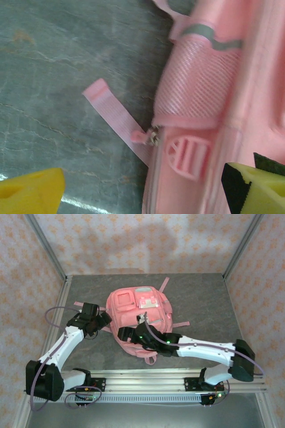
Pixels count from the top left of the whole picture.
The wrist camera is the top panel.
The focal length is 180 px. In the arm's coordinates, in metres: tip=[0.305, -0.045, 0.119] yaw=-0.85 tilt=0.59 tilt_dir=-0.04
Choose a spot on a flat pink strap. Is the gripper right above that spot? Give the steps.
Flat pink strap: at (111, 111)
Going straight down, the gripper lands at: (102, 136)
Error right in the picture ~ 0.011 m
Error up in the picture ~ 0.026 m
Picture right, in the arm's axes = (cos(yaw), sin(yaw)) = (cos(-0.85), sin(-0.85)) = (0.660, -0.751)
Picture up, in the arm's axes = (-sin(yaw), cos(yaw)) = (0.751, 0.660)
Move = error right * picture right + error up * picture up = 0.011 * (0.660, -0.751) + 0.026 * (0.751, 0.660) = (0.027, 0.009) m
Target = tip + move = (0.305, -0.045) + (0.027, 0.009) = (0.332, -0.036) m
Distance to move = sqrt(0.027**2 + 0.009**2) = 0.028 m
Lined up (within 0.02 m)? 0.028 >= 0.02, so no
